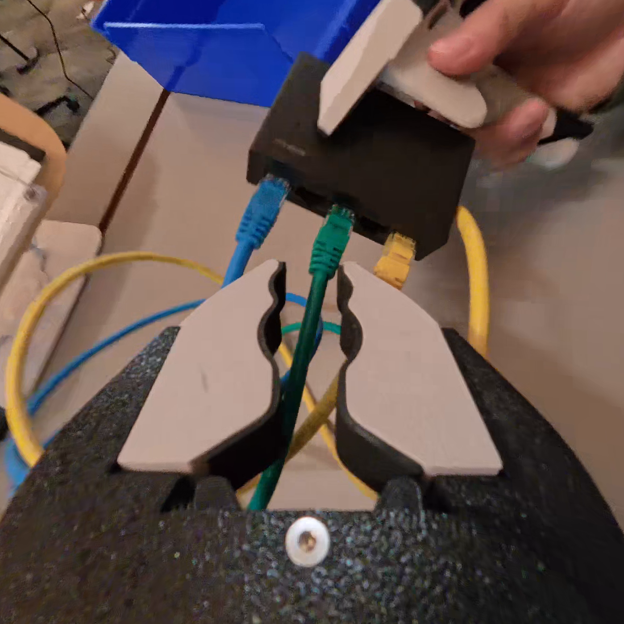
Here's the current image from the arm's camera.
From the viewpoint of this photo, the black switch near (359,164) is 13.7 cm away.
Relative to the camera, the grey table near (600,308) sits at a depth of 21.4 cm.
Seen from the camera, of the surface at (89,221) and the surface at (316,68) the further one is the surface at (89,221).
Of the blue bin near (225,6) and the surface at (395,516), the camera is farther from the blue bin near (225,6).
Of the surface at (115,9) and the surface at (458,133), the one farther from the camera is the surface at (115,9).
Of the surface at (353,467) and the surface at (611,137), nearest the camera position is the surface at (353,467).
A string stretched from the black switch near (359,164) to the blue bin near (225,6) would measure 51.8 cm.
